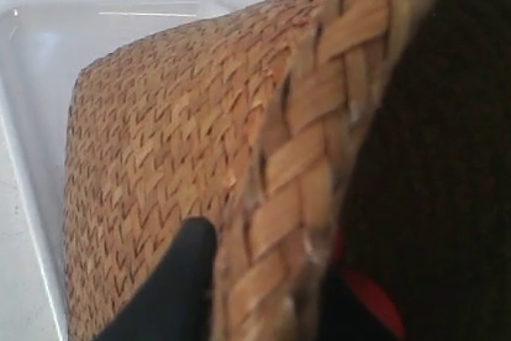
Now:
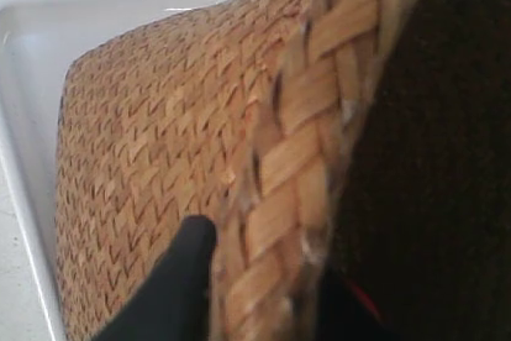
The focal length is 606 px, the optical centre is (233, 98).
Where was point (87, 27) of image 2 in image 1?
[83, 30]
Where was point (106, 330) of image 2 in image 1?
on the gripper
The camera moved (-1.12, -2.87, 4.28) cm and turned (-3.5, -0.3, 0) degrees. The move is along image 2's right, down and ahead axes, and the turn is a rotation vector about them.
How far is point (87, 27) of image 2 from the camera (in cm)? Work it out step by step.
In image 1: (83, 30)
Lens distortion: small
Without the rotation = (83, 30) rotated by (3.5, 0.3, 0) degrees = (85, -8)
Disparity in y = -8 - 27 = -35 px
Pixels from centre = -8 - 98 = -106 px
Depth = (focal length · move down - pixels from centre · move ahead) / disparity = (606 · (-2.87) - (-106) · 4.28) / (-35) = (-1739.22 - (-453.68)) / (-35) = -1285.54 / (-35) = 36.7 cm
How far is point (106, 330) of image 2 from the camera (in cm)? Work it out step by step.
In image 1: it moves with the camera, so can't triangulate
Estimated depth ≈ 7.8 cm
